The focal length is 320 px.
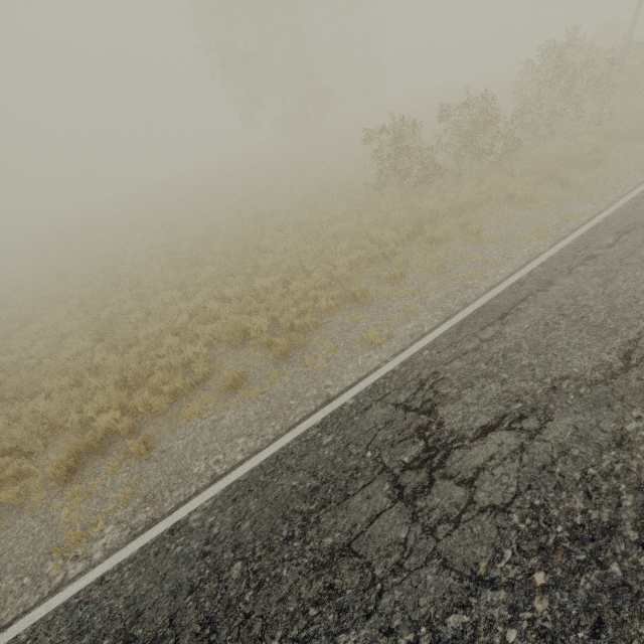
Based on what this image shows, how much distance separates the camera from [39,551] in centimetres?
484

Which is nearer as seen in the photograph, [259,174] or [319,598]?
[319,598]

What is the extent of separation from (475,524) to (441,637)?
103 cm

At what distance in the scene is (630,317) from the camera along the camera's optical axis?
501cm

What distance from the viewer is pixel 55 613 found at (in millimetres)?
3939

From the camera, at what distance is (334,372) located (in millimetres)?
6164

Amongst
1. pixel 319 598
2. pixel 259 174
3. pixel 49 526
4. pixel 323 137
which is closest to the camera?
pixel 319 598

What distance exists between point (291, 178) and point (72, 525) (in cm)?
2042

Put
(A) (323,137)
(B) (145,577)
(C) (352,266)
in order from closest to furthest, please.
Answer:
(B) (145,577), (C) (352,266), (A) (323,137)

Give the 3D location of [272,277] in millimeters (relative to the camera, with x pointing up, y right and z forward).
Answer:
(1306, -1453, 9391)

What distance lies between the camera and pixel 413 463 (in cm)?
414

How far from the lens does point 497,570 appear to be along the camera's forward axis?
3084 mm

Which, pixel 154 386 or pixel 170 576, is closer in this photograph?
pixel 170 576

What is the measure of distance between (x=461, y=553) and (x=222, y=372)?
17.7 ft

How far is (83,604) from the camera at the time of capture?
3.93 meters

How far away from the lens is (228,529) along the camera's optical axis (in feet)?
13.6

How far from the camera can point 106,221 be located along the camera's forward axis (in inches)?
1023

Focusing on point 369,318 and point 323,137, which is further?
point 323,137

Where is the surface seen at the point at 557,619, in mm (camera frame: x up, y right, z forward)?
(-2518, 1998, 2727)

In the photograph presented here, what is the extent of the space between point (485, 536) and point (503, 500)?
0.45 meters

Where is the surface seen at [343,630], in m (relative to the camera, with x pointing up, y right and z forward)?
(-2.91, 0.20, 3.04)
